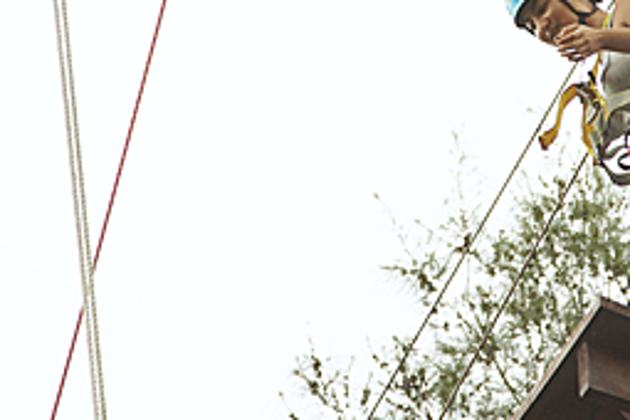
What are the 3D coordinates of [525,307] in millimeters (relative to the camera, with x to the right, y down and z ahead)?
(1081, 502, 17825)

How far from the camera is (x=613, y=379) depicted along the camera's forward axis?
26.9 feet

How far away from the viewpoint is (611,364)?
325 inches

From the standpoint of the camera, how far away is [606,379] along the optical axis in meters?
8.16

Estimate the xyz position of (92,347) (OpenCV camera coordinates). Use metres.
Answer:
(-0.55, 0.34, 8.54)

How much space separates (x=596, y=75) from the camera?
10.0 m

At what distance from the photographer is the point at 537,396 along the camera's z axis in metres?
8.53

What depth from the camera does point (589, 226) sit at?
18.2m

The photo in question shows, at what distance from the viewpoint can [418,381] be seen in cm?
1784

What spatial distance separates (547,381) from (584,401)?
0.19 metres

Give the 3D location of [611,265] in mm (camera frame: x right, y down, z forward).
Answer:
(1522, 285, 17766)

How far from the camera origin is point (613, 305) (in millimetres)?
8136

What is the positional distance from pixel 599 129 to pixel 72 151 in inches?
59.5

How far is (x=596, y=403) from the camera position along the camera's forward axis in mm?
8190

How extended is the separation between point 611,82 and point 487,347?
7.70m
